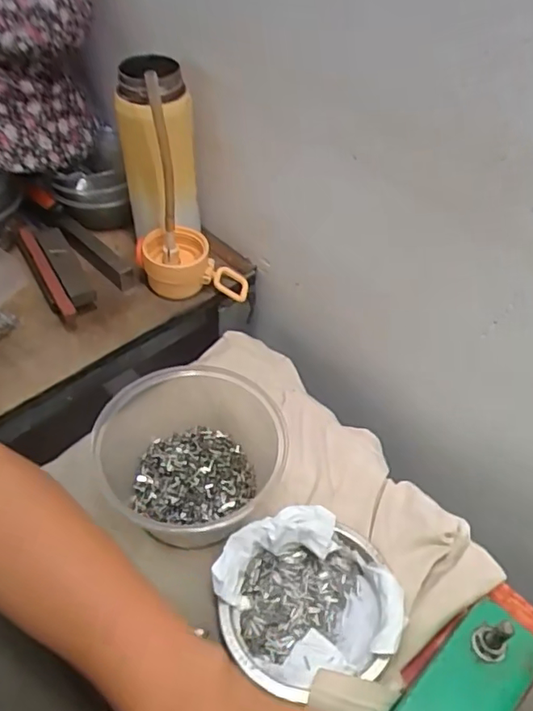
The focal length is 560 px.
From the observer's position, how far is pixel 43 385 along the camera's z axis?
488 millimetres

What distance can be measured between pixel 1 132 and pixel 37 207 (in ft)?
0.35

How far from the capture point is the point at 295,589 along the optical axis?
41.6 centimetres

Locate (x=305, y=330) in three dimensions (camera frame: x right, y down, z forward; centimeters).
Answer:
(4.1, -2.6, 58.8)

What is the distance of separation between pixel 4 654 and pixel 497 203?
17.34 inches

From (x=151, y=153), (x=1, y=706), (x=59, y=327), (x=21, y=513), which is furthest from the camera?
(x=59, y=327)

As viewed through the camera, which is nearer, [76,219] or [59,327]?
[59,327]

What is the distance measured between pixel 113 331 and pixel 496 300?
0.34m

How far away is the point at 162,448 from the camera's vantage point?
47.2 cm

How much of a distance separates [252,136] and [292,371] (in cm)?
23.3

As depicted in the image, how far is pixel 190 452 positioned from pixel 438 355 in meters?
0.23

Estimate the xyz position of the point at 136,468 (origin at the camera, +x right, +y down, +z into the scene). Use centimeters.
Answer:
(-10.9, 9.4, 46.5)

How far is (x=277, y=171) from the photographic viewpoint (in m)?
0.54

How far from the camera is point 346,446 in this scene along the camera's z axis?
518 millimetres

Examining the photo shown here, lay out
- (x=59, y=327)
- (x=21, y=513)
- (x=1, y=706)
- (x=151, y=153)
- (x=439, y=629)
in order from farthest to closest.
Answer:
(x=59, y=327) → (x=151, y=153) → (x=439, y=629) → (x=1, y=706) → (x=21, y=513)

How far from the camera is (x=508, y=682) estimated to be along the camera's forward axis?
13.32 inches

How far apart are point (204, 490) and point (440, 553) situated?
0.19m

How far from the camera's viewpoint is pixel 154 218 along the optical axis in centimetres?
55.5

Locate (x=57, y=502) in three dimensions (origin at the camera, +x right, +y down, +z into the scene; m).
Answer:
(-0.121, 0.085, 0.323)

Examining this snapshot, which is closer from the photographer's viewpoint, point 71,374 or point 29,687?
point 29,687

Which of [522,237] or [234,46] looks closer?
[522,237]

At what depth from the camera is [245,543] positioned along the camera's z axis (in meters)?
0.41

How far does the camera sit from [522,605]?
1.394 ft
